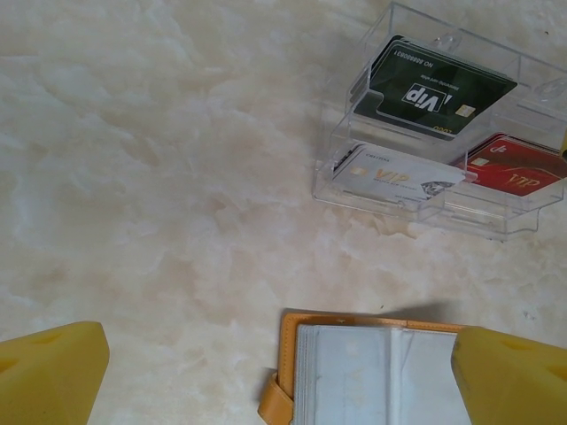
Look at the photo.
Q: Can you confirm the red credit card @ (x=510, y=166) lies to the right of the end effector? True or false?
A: true
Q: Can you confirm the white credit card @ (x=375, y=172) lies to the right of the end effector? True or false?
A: true
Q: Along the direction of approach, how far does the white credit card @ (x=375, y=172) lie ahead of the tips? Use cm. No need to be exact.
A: 18 centimeters.
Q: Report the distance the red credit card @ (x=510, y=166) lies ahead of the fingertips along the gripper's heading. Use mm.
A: The red credit card @ (x=510, y=166): 191 millimeters.
